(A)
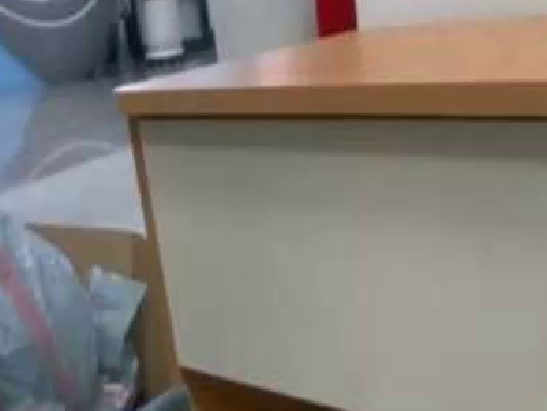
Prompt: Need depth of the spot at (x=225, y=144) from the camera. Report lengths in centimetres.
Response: 46.8

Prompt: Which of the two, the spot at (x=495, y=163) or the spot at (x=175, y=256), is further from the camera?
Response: spot at (x=175, y=256)

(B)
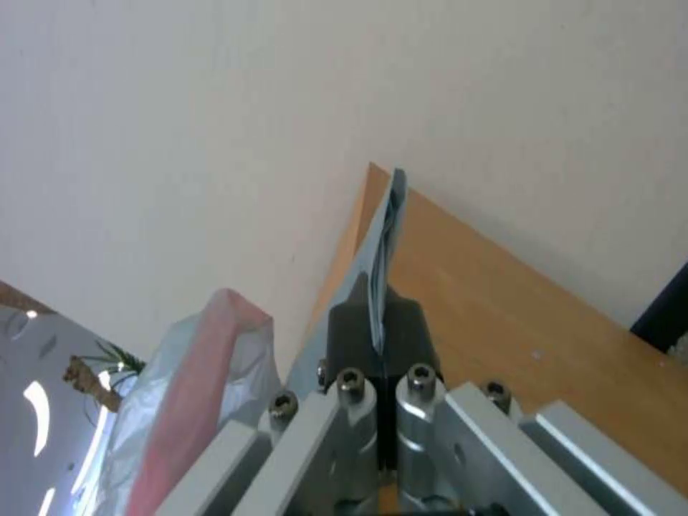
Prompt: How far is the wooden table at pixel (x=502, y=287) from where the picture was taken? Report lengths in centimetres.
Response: 36.8

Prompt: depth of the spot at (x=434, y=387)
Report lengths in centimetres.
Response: 9.2

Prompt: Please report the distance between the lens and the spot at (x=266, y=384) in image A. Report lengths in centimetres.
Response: 50.3

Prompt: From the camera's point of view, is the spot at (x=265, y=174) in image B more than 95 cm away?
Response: No

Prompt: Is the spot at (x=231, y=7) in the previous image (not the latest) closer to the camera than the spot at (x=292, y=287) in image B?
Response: No

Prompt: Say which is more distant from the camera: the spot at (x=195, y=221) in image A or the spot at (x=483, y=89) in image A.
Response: spot at (x=195, y=221) in image A

